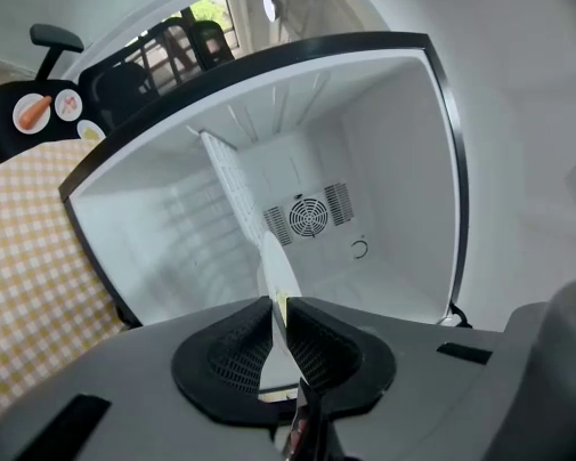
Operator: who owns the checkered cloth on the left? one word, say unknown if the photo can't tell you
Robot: Unknown
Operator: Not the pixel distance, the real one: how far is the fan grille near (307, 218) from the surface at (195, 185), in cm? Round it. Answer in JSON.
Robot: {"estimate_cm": 23}
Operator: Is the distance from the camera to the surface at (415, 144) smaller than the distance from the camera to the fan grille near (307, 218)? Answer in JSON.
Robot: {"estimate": true}
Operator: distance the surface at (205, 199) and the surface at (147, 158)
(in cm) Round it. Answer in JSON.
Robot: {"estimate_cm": 19}
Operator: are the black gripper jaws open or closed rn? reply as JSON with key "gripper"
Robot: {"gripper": "closed"}
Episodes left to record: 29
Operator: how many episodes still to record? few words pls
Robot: 29 episodes left
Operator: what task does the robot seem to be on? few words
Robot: Loading or unloading a mini fridge
